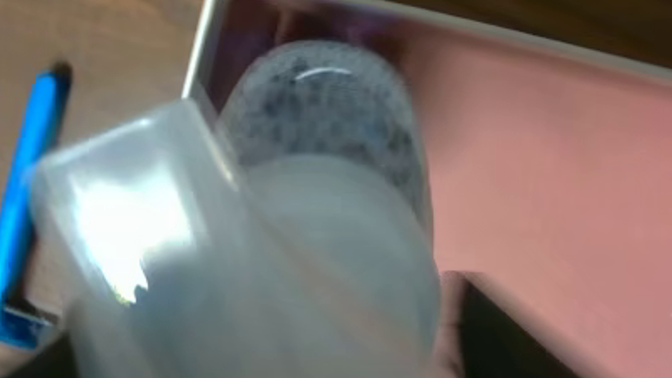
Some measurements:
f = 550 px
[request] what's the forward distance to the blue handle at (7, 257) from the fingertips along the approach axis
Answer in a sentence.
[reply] The blue handle is 10.2 cm ahead.
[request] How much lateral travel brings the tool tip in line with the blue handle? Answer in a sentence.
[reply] I'd say 11.8 cm left.
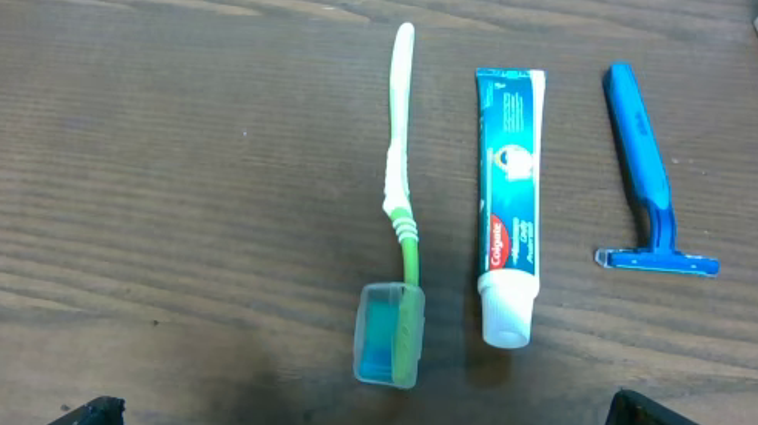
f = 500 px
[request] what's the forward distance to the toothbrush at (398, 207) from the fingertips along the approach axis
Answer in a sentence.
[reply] The toothbrush at (398, 207) is 12.7 cm ahead.
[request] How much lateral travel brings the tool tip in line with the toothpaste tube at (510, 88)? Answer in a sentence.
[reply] I'd say 7.3 cm right.
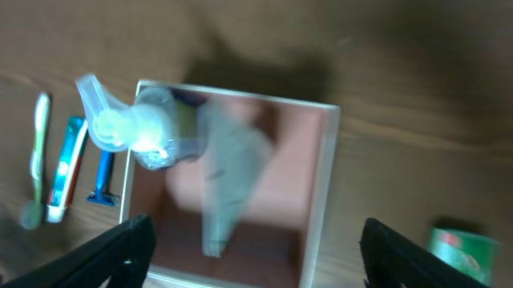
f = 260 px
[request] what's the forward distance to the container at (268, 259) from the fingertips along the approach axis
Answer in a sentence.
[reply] The container at (268, 259) is 17.0 cm ahead.
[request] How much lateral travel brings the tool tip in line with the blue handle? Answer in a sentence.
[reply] I'd say 20.0 cm left.
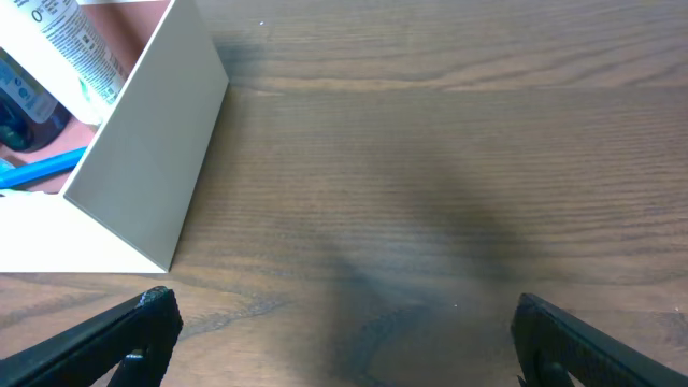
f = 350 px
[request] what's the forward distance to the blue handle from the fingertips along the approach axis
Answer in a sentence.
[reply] The blue handle is 16.9 cm ahead.
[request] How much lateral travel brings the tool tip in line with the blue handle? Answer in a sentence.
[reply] I'd say 23.9 cm left.
